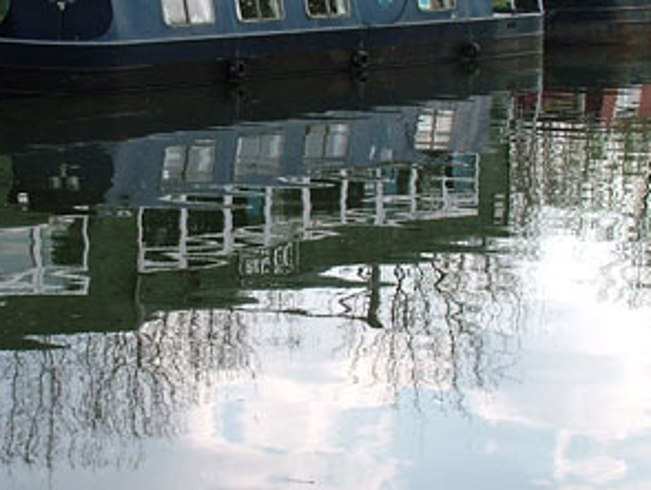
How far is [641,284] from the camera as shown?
11.6 m

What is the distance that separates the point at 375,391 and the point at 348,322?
57.3 inches

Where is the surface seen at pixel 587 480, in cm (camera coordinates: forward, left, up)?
(763, -117, -105)

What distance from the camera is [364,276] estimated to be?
1163 cm

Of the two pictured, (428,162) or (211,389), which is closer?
(211,389)

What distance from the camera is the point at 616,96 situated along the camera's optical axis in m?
24.5

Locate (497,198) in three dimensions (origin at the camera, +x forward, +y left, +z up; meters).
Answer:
(15.13, -1.53, 0.42)

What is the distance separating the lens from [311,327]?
10194mm

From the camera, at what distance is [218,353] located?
31.4 feet

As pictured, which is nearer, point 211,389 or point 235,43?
point 211,389

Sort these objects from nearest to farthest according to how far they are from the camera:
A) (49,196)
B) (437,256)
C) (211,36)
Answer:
(437,256) → (49,196) → (211,36)

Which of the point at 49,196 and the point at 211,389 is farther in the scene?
the point at 49,196

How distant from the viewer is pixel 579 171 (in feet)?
55.6

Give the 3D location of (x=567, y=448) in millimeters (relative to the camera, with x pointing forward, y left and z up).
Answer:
(8059, -1142, -961)

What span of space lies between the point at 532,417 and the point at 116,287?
3.64m

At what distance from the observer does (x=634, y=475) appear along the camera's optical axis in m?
7.73

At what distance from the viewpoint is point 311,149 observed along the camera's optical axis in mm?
17765

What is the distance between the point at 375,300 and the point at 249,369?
1803 mm

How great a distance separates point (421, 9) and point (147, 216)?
13584mm

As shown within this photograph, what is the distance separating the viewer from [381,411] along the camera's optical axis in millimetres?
8539

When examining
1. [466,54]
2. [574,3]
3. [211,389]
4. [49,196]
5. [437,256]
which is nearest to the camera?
[211,389]

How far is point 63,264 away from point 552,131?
9497mm

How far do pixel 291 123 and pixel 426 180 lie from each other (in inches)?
172
